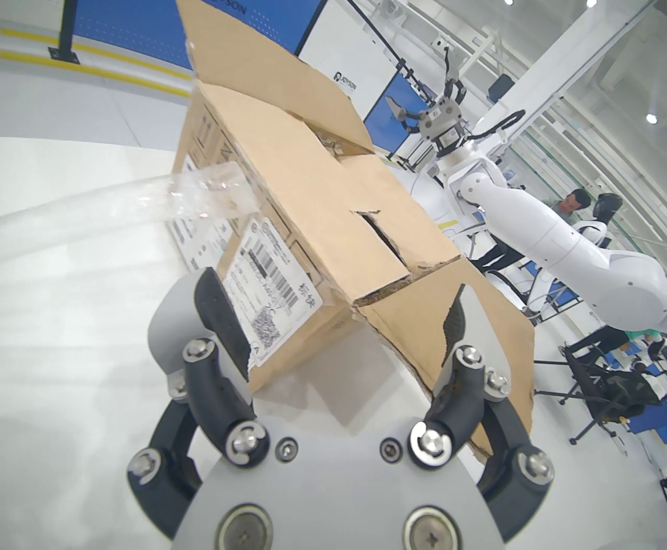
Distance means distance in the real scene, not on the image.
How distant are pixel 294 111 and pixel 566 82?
308.86 inches

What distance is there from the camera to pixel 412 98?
3.419m

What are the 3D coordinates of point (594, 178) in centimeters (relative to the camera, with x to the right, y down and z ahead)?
(651.8, -249.0, 588.5)

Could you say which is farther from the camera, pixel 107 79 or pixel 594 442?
pixel 594 442

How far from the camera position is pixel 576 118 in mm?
5957

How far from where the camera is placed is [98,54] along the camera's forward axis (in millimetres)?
1324

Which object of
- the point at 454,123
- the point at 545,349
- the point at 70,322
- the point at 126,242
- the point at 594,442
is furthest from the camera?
the point at 545,349

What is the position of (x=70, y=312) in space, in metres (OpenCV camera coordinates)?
(-0.221, 0.031, 0.190)

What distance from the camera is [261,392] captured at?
0.811ft

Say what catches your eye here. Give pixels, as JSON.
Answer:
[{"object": "box", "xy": [312, 207]}]

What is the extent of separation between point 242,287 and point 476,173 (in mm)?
440

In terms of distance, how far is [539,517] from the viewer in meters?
1.295

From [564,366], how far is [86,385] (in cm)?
421.7

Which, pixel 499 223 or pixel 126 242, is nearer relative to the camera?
pixel 126 242

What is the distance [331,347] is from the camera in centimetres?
33.3

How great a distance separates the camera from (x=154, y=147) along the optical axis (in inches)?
47.01

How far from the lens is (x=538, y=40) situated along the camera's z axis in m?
5.623

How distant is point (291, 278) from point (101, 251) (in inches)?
8.19
